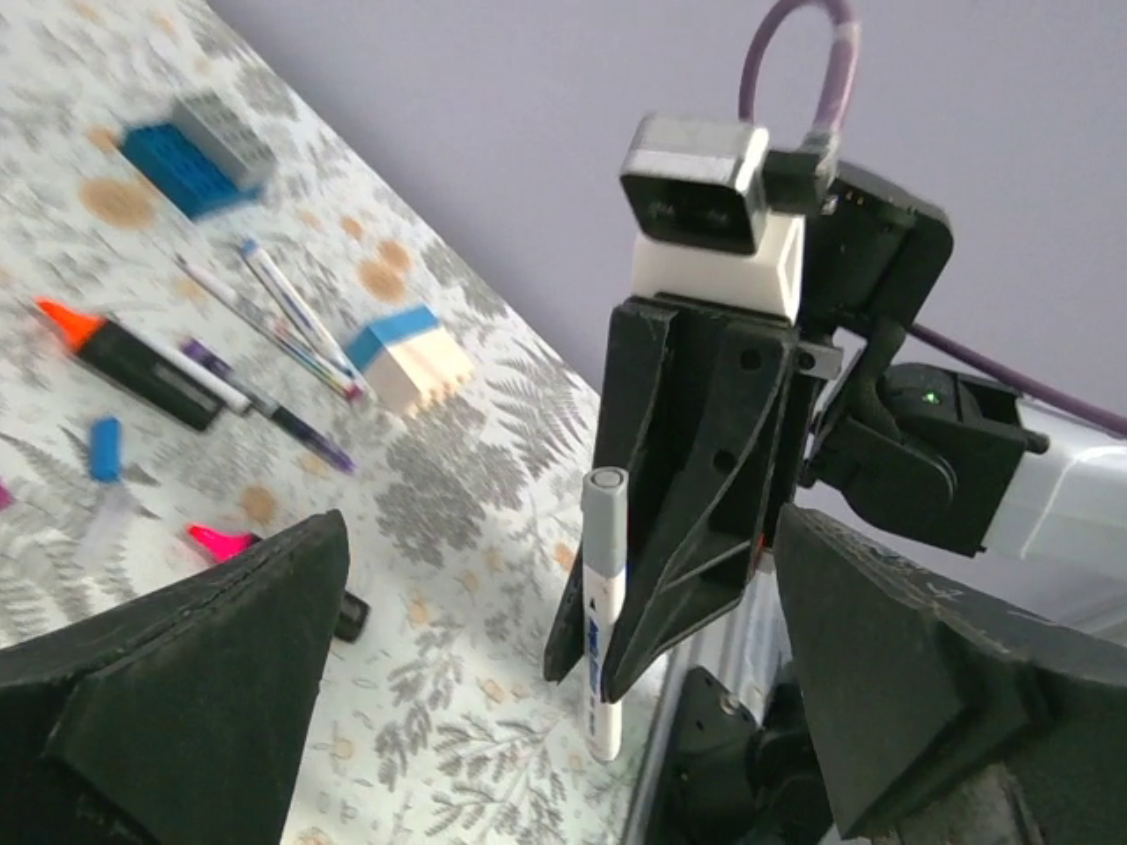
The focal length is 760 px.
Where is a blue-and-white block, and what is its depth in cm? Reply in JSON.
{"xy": [414, 365], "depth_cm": 50.1}
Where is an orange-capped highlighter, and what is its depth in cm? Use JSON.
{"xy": [103, 344], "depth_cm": 37.4}
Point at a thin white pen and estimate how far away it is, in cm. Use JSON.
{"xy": [606, 484], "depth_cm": 20.8}
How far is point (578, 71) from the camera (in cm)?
59.9
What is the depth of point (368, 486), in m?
0.460
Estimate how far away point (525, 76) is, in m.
0.612
